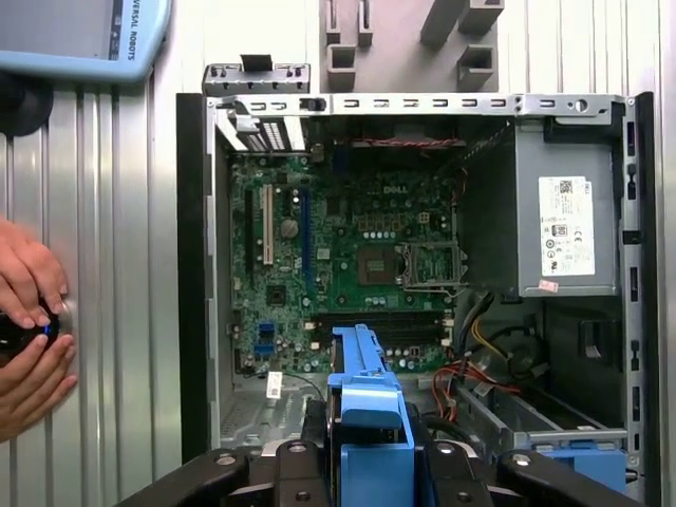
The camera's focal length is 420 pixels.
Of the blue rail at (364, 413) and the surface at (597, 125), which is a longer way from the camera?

The surface at (597, 125).

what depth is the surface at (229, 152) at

0.450 m.

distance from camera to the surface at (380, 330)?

0.457 m.

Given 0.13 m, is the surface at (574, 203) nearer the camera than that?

No.

